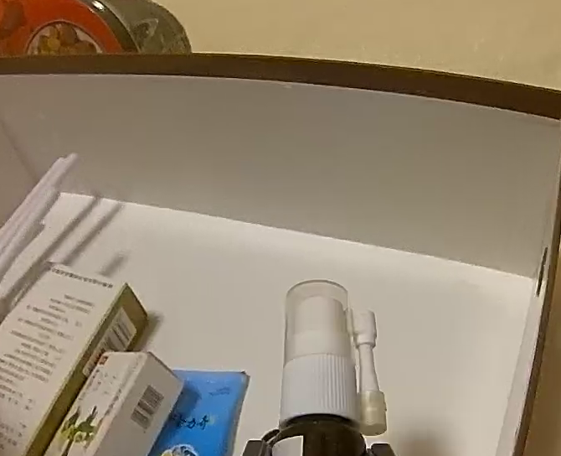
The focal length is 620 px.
At what distance from the camera does pixel (239, 258) appear?
347 mm
If I'm looking through this camera, how far away is the white-lined cardboard box at pixel (254, 140)?
307 mm
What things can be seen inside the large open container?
A spray bottle, two small cartons, a flat packet and thin white sticks
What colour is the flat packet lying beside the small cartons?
The flat packet is blue.
is pixel (386, 138) more distant from the lens than pixel (240, 45)
Reply YES or NO.
NO
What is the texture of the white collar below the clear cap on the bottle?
The white collar has fine vertical ridges around it.
